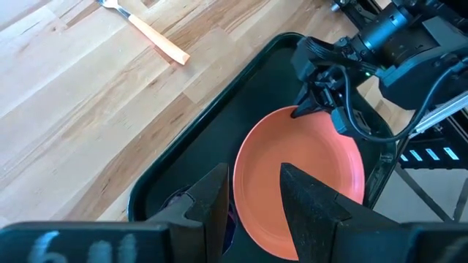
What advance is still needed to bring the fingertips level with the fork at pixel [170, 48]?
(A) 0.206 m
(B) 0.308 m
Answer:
B
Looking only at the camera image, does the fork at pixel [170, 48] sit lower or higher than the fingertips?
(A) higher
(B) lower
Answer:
A
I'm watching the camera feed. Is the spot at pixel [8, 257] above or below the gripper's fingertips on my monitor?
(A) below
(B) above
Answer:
A
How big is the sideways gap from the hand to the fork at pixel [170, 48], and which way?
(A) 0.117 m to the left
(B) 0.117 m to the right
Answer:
A
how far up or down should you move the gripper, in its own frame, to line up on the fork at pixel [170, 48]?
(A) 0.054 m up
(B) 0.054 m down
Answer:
A
